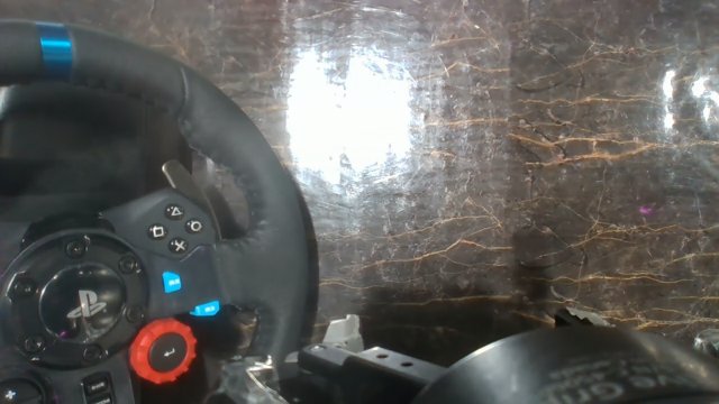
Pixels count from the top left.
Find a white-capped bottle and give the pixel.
White-capped bottle not found
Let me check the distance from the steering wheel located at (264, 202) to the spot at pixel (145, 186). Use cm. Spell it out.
Eight centimetres
